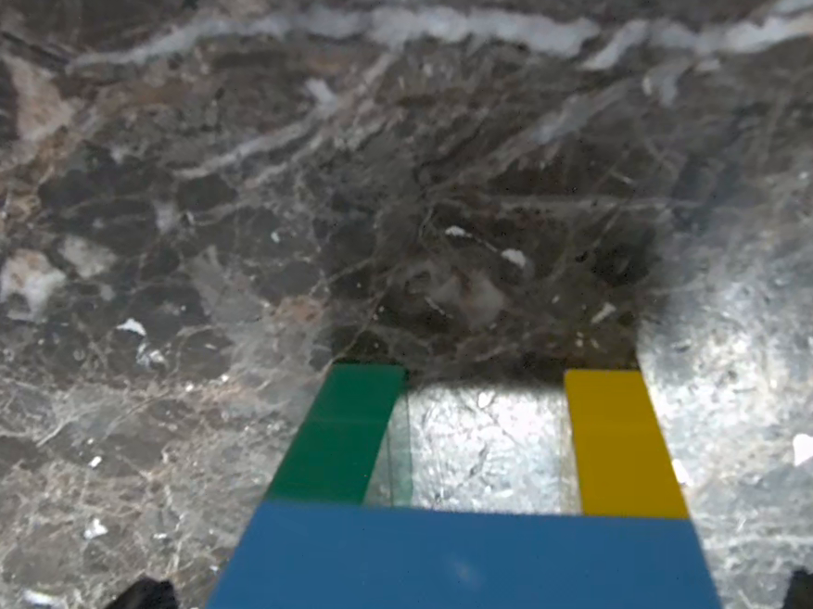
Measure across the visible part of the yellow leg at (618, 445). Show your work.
Real span ≈ 1.5 cm
Opposite edges: (574, 451), (665, 439)
Apparent span = √((665 − 574)² + (451 − 439)²) = 92 px
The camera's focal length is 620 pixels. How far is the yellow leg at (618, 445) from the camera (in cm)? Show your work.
Distance = focal length × real span / apparent span = 620 × 1.5 / 92 = 10.1 cm
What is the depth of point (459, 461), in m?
0.134
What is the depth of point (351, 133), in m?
0.114
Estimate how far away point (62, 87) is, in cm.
11.6
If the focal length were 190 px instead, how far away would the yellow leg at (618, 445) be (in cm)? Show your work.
Distance = focal length × real span / apparent span = 190 × 1.5 / 92 = 3.1 cm
